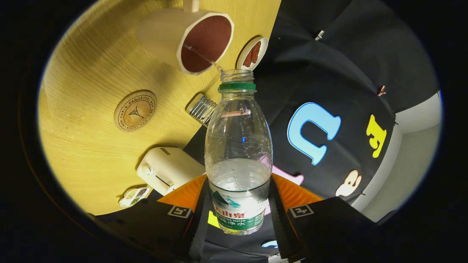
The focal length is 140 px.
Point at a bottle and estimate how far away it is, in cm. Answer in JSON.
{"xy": [238, 137], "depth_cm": 9.6}
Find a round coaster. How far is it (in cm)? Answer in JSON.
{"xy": [134, 111], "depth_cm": 20.2}
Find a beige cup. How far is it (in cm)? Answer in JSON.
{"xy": [187, 24], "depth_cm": 7.6}
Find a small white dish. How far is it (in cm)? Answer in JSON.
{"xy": [263, 39], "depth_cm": 44.4}
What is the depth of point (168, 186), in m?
0.258
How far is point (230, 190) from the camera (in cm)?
9.2
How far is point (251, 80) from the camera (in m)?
0.107
